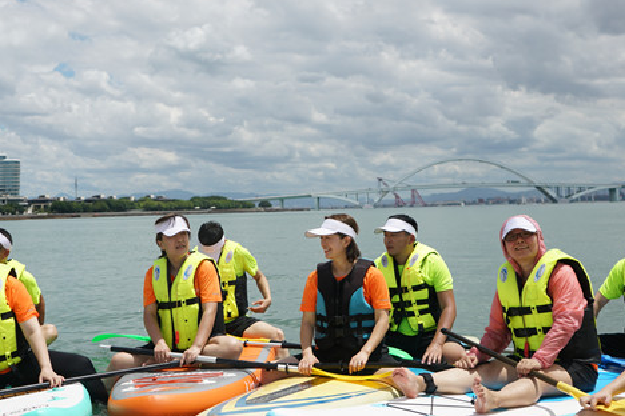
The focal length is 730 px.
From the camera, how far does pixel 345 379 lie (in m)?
6.29

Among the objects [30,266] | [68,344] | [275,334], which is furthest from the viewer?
[30,266]

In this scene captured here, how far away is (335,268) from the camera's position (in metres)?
6.46

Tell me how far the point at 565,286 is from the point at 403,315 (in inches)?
67.1

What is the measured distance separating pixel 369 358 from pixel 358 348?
6.5 inches

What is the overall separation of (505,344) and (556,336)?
74 cm

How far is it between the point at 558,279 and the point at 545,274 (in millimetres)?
108

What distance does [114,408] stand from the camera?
20.0ft

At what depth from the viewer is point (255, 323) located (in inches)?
342

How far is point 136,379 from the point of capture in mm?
6557

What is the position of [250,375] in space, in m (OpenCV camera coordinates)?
(-0.57, 1.51, 6.69)

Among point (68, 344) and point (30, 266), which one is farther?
point (30, 266)

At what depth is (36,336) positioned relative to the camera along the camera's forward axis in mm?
6037

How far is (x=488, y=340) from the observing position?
6.53m

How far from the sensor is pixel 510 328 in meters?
6.42

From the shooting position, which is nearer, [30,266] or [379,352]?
[379,352]

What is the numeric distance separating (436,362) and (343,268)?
1.17 metres

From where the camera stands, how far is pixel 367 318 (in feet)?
21.5

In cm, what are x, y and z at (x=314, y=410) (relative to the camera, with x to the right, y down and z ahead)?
(0, 152, 564)

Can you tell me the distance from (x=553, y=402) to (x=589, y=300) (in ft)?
2.87

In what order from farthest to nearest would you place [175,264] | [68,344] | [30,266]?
[30,266]
[68,344]
[175,264]

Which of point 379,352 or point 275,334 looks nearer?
point 379,352

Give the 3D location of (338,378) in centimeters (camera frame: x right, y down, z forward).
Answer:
(21, 143, 632)
